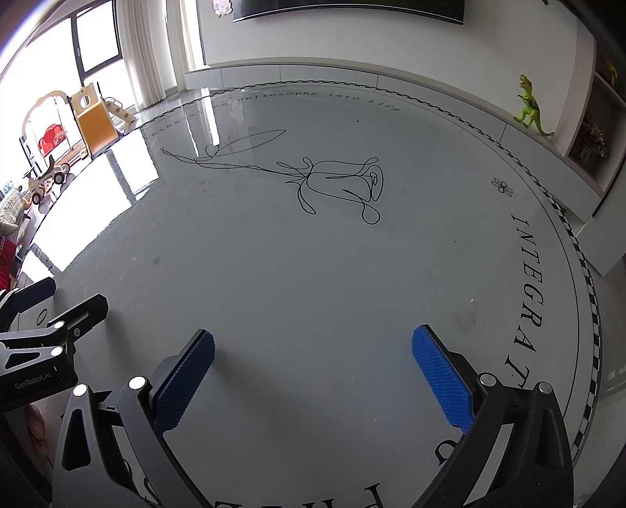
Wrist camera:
1. Does the point at [254, 126] or the flower @ [336, 184] sit farther from the camera?
point at [254, 126]
2. How far away from the viewer does the point at [121, 242] sit (mm)? Leave out the unit.
152
3. I want to know how far the point at [285, 466] is from the camera. (in mm) Leave out the unit.
76
4. How far does the point at [285, 466] sit from the flower @ [336, 184] (mm)? Leave out the unit.
188
